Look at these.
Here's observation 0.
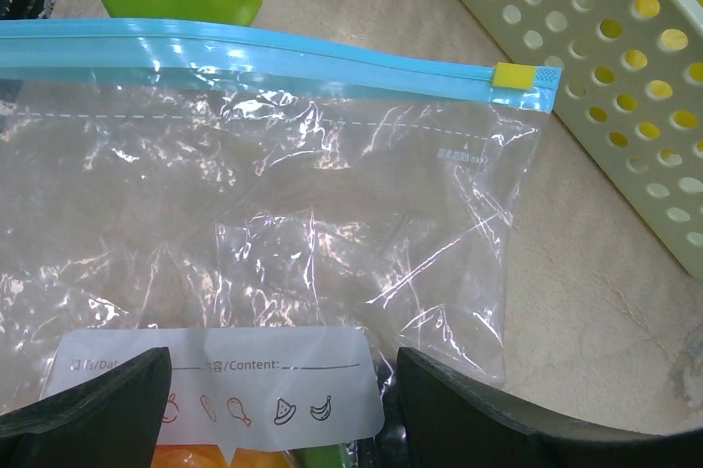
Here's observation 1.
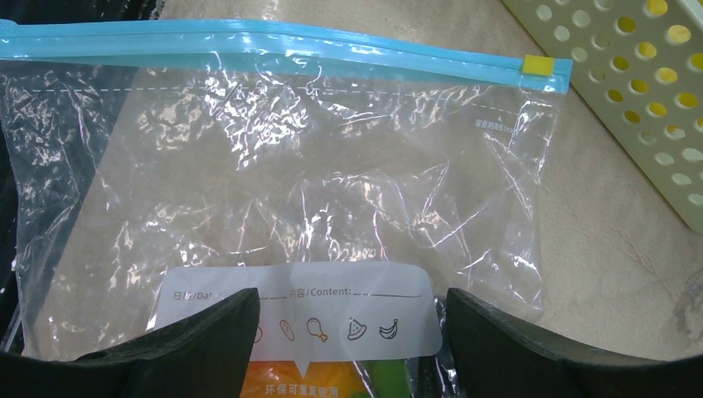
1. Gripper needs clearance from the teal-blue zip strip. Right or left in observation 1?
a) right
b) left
a
